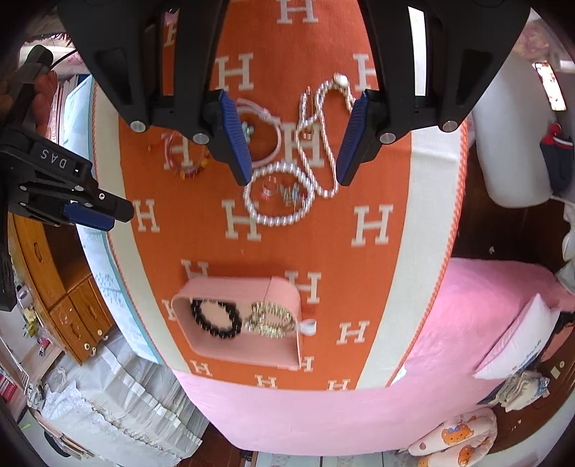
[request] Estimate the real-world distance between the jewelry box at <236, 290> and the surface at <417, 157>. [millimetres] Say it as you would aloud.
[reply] two hundred fifty-nine millimetres
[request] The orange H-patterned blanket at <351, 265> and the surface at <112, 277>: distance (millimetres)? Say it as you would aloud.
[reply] four hundred thirty-eight millimetres
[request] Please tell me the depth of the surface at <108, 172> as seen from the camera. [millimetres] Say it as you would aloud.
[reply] two hundred forty-one millimetres
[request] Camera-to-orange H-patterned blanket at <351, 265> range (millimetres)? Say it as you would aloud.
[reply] two hundred sixty-three millimetres
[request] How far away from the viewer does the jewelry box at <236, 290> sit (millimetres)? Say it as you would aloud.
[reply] two hundred fifty-eight millimetres
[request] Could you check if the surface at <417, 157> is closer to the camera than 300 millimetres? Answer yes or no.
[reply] yes
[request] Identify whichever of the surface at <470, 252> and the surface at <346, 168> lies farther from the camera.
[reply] the surface at <470, 252>
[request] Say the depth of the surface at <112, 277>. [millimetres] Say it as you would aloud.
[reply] three hundred thirty-one millimetres
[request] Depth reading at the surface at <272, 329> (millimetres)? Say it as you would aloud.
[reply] three hundred thirteen millimetres
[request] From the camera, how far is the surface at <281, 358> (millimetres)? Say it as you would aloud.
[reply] two hundred ninety-nine millimetres
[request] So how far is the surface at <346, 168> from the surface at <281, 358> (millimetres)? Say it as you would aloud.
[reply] two hundred ninety-one millimetres
